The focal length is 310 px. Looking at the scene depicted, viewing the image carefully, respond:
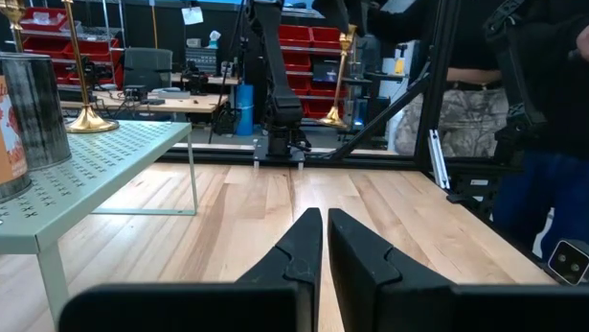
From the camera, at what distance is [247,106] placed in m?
3.009

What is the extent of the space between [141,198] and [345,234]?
1.822 feet

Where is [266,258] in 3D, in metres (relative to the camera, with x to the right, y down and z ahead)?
(-0.006, 0.021, 0.069)

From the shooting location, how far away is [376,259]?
0.221ft

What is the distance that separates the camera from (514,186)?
832 millimetres

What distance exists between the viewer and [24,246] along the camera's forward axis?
0.542ft

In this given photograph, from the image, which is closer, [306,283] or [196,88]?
[306,283]

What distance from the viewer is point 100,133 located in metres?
0.382

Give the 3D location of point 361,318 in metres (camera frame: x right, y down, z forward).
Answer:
(0.015, 0.034, 0.069)

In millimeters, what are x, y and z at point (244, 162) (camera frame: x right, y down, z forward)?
(-122, -8, 762)

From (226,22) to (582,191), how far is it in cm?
325.8

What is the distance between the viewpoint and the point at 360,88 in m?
3.591

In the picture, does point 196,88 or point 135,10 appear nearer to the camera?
point 196,88

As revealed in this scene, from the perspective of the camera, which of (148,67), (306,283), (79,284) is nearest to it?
(306,283)

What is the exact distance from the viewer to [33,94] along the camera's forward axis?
24.7 centimetres

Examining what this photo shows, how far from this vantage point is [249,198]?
0.579 meters

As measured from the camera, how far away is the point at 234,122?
3032 millimetres

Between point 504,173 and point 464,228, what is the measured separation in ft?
1.231

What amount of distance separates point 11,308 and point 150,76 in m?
2.369

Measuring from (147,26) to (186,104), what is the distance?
158.8cm

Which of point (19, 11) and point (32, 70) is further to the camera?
point (19, 11)

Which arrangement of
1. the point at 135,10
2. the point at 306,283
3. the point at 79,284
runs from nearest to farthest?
1. the point at 306,283
2. the point at 79,284
3. the point at 135,10

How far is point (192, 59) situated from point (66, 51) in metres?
1.337
